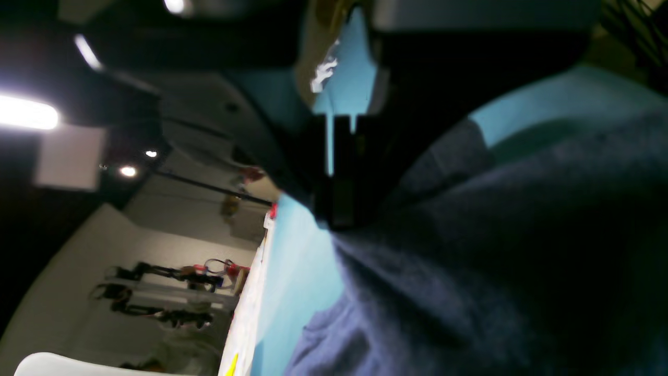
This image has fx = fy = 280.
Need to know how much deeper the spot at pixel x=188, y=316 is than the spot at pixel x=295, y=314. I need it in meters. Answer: 1.16 meters
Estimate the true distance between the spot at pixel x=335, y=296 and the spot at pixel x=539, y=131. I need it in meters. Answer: 0.23 meters
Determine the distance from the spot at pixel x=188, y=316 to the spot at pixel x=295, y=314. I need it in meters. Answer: 1.48 meters
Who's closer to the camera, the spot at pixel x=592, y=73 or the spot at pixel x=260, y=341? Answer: the spot at pixel x=592, y=73
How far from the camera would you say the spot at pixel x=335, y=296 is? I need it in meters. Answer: 0.28 meters
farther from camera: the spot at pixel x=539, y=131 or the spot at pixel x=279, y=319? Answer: the spot at pixel x=279, y=319
